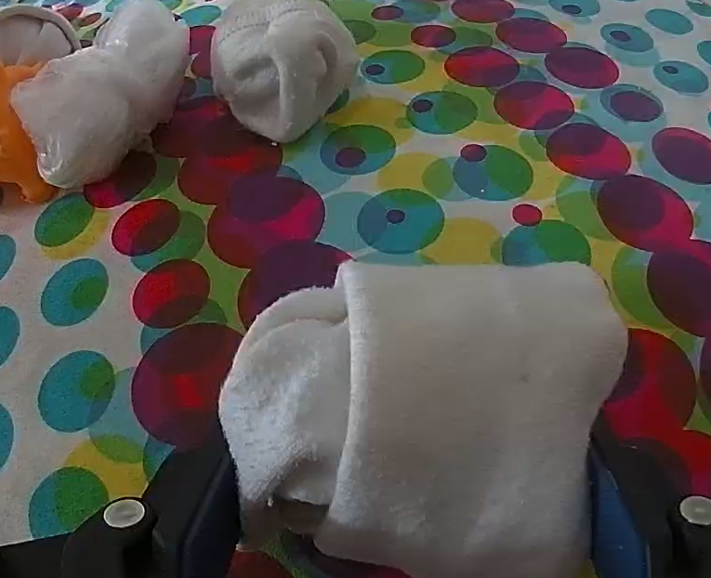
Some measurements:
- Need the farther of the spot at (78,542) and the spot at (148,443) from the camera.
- The spot at (148,443).
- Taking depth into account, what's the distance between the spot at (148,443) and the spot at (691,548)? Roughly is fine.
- 0.12 m.
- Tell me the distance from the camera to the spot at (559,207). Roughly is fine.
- 0.16 m.
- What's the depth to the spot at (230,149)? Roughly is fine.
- 0.19 m.
